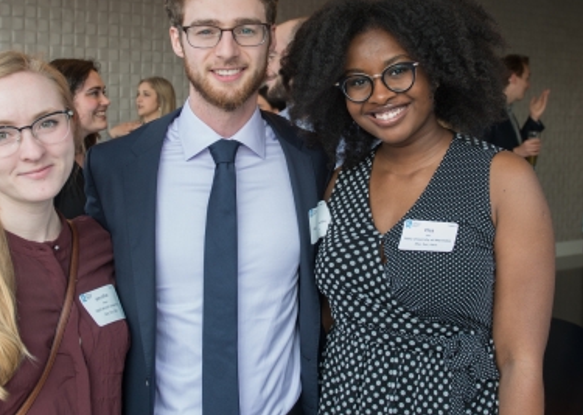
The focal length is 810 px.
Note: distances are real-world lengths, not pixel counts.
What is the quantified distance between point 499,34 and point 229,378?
3.22 ft

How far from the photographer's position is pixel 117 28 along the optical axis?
6.83 m

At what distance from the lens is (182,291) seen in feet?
5.90

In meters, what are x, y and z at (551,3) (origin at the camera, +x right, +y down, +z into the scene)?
(3.27, -2.57, 10.39)

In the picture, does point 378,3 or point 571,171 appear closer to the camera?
point 378,3

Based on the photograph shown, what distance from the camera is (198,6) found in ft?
5.95

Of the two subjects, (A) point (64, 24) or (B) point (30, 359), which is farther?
(A) point (64, 24)

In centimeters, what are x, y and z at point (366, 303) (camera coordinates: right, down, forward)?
(16, 20, 173)

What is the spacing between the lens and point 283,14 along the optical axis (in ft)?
25.7

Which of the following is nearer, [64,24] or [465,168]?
[465,168]

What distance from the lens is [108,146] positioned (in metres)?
1.92

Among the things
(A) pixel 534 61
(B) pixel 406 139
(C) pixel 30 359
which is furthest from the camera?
(A) pixel 534 61

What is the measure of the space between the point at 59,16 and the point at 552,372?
4.90 m

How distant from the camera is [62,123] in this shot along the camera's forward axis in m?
1.59

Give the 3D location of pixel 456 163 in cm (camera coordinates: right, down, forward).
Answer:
(35, -9, 174)

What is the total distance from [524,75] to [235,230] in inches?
172

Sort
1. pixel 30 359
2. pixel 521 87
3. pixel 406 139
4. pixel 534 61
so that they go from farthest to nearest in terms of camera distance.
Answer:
pixel 534 61 → pixel 521 87 → pixel 406 139 → pixel 30 359

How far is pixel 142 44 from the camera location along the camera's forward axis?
7.00 m

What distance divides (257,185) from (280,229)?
4.7 inches

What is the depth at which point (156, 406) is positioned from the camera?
1.81 m

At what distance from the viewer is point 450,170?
5.68 feet

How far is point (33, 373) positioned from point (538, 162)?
9.53 metres

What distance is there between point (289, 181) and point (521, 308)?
0.61 m
